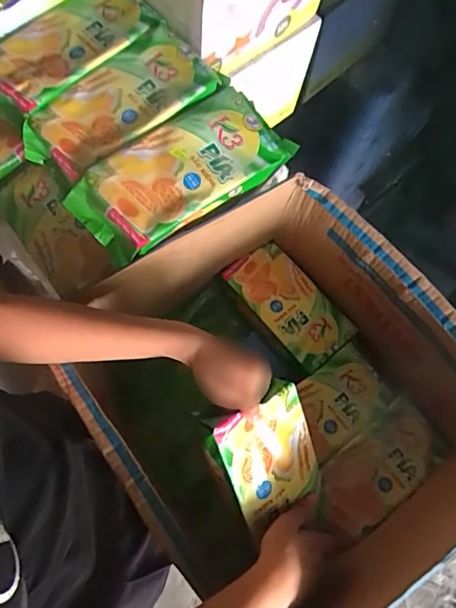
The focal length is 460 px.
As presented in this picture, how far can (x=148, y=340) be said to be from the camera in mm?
467

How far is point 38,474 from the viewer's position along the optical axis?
13.85 inches

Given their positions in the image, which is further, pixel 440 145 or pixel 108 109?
pixel 440 145

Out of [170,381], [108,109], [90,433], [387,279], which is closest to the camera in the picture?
[90,433]

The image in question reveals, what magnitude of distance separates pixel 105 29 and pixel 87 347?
380 mm

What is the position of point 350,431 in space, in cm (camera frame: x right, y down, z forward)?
(17.6, 18.3, 66.0)

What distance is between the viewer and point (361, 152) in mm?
1139

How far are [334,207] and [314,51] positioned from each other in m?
0.34

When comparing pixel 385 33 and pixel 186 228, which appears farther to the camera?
pixel 385 33

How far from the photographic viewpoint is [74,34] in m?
0.55

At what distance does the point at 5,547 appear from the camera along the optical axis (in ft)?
0.78

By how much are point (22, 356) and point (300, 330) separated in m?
0.39

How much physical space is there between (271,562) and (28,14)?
0.66 metres

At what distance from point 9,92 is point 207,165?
24.7 centimetres

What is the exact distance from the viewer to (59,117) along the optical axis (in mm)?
526

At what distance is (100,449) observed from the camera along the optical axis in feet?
1.55

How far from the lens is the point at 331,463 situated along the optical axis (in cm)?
64.7

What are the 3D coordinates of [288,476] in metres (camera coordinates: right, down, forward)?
(0.067, 0.190, 0.504)

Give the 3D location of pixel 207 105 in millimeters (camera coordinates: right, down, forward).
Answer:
(-24, -232, 536)

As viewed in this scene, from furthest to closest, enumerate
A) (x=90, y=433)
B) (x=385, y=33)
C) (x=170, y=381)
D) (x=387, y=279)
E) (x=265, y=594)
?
1. (x=385, y=33)
2. (x=170, y=381)
3. (x=387, y=279)
4. (x=90, y=433)
5. (x=265, y=594)

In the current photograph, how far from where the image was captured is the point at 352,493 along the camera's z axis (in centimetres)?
63.5

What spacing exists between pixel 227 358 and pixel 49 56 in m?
0.41

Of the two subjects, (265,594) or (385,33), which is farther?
(385,33)
